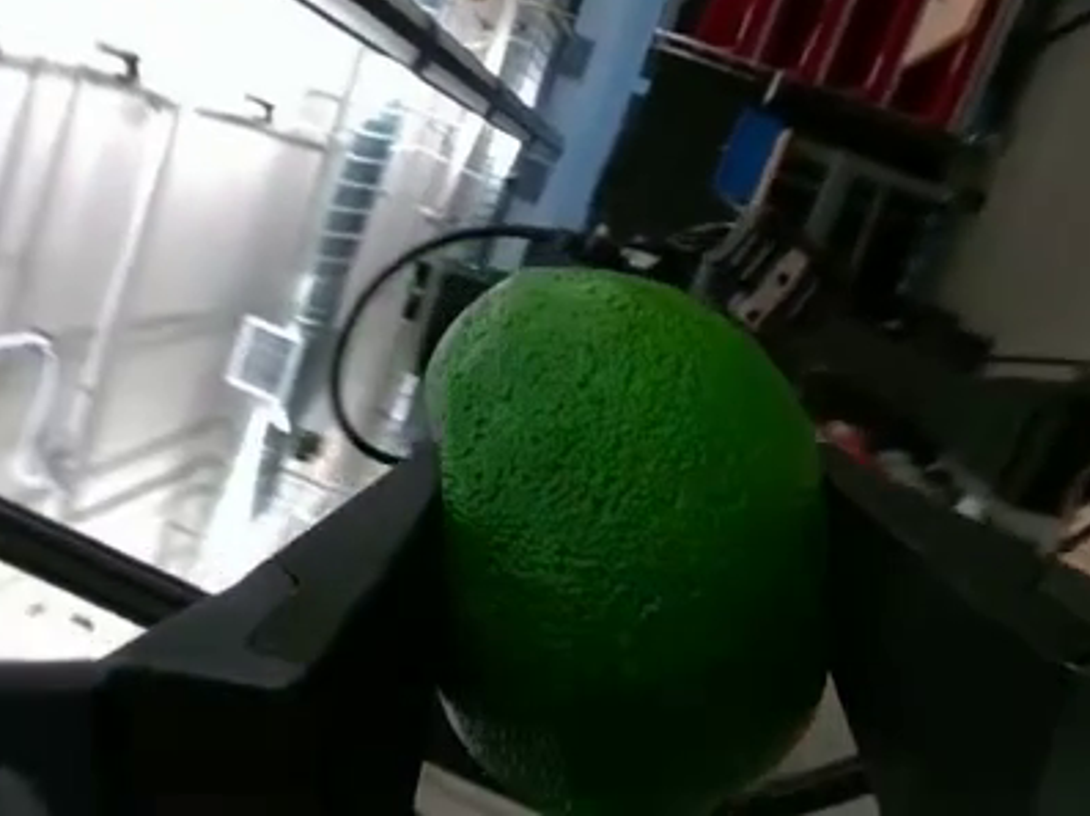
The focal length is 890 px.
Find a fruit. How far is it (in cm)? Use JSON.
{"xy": [630, 526], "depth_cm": 8.5}
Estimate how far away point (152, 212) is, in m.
3.196
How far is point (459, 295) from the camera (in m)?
0.429
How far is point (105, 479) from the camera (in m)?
3.511
